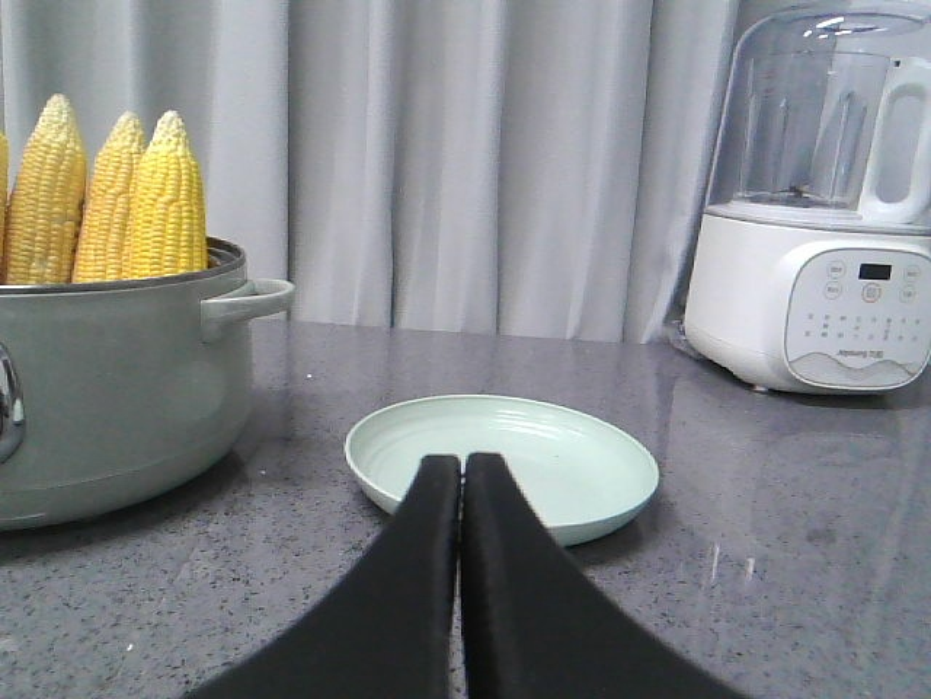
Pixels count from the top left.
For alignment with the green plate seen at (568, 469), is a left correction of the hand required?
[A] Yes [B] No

B

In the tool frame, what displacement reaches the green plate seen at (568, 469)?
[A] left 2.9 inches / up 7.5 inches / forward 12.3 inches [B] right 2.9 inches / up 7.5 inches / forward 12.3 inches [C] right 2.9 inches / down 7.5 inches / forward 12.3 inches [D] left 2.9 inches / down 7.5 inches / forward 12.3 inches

C

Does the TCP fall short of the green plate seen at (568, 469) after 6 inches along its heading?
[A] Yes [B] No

A

